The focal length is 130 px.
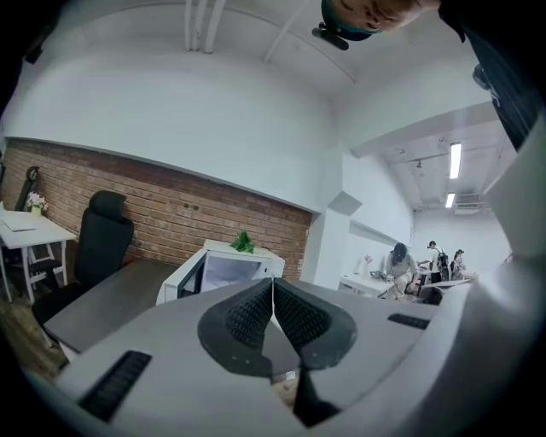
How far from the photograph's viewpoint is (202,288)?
1.694 feet

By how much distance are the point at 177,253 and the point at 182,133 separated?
83.2cm

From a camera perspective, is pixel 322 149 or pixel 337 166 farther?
pixel 322 149

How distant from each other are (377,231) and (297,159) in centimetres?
194.0

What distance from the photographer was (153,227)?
697 millimetres

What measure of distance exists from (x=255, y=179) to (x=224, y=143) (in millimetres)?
345

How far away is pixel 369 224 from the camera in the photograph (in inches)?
65.92

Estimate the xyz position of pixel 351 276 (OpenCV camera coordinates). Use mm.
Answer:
(1029, 792, 1456)

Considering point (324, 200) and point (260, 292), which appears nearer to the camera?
point (260, 292)

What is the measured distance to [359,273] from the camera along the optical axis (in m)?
1.705

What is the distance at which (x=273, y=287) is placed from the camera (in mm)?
101

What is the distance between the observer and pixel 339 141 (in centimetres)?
130.2

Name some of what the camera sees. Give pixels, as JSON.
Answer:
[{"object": "microwave", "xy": [226, 269]}]

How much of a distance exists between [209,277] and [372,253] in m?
2.611

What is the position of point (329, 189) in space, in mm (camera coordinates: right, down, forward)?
(543, -261, 1159)

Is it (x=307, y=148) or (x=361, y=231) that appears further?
(x=361, y=231)

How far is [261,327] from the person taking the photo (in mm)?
83

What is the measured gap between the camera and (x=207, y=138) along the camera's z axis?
0.762m
